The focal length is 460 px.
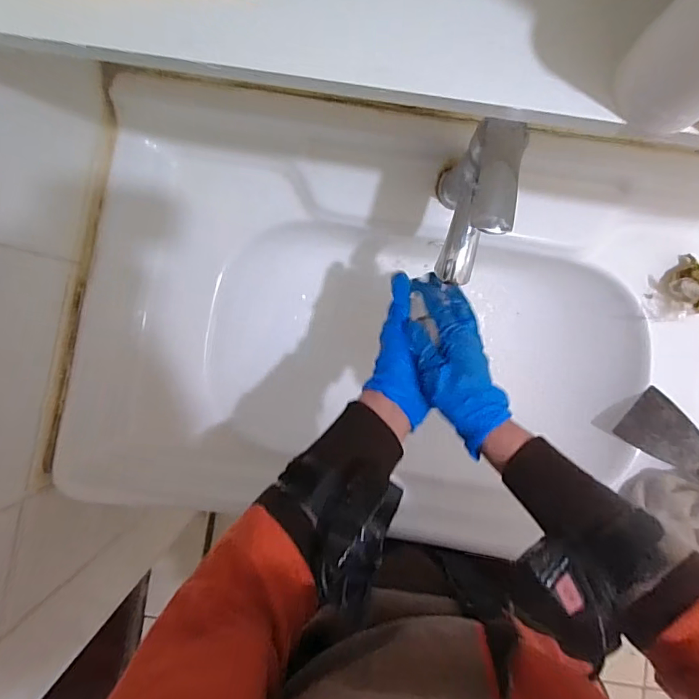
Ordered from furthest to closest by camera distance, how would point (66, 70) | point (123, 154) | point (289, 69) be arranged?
point (123, 154)
point (66, 70)
point (289, 69)

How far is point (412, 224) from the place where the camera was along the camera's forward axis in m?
0.549

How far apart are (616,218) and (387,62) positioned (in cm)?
42.4

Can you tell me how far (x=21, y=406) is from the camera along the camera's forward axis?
1.562ft

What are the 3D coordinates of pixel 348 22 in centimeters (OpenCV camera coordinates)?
(-0.1, -18.6, 23.9)

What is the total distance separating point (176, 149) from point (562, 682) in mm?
604

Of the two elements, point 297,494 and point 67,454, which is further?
point 67,454

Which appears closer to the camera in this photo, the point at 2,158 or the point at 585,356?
the point at 2,158

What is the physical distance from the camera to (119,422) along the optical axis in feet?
1.833

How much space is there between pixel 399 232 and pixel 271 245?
0.174m

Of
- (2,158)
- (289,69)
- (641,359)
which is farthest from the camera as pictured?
(641,359)

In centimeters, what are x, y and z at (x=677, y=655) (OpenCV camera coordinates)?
(20.5, 18.8, 31.8)

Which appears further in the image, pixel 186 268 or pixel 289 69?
pixel 186 268

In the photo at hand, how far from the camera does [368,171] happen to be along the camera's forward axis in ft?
1.736

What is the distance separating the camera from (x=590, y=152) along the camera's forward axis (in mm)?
510

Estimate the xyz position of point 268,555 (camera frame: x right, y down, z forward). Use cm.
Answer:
(-5.8, 14.2, 35.0)

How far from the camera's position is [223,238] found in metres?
0.574

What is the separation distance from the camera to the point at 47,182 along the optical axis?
43.7 centimetres

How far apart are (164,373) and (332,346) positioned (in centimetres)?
23.1

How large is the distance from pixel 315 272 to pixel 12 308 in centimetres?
35.6

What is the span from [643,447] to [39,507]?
0.704m

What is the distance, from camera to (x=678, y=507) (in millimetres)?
532

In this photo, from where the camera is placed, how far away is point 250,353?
0.624m
